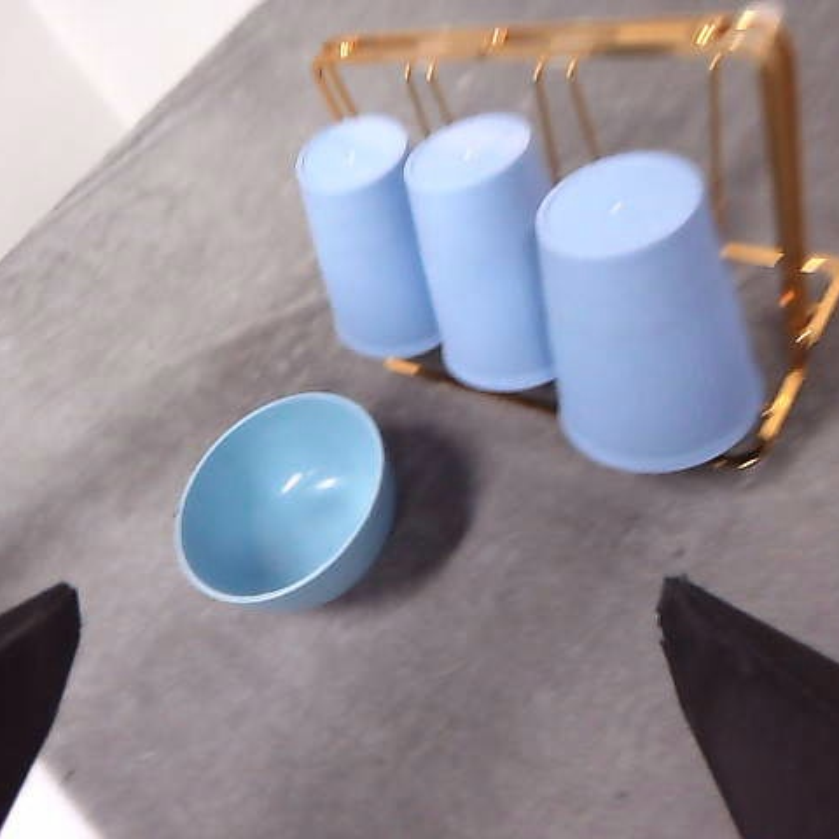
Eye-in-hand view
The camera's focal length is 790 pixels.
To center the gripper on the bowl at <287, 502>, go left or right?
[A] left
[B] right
A

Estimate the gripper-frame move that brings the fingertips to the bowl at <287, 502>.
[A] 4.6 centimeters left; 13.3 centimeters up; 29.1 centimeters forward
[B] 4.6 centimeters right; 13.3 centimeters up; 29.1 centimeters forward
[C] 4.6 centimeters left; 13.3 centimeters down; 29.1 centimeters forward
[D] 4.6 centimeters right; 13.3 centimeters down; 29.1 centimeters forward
C

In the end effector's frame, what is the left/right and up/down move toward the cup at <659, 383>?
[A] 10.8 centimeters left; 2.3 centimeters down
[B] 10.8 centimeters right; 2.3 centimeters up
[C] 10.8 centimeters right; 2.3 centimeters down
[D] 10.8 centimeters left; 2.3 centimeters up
C

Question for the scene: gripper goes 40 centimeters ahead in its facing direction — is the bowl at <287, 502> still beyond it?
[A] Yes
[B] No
B

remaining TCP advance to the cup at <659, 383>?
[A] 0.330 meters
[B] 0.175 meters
B

